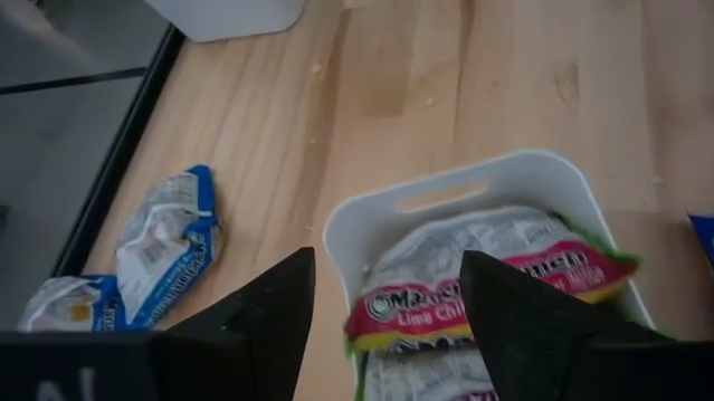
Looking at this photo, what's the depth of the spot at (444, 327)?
16.3 cm
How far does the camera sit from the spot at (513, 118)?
29.0 cm
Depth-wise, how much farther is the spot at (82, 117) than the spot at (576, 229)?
205.9 cm
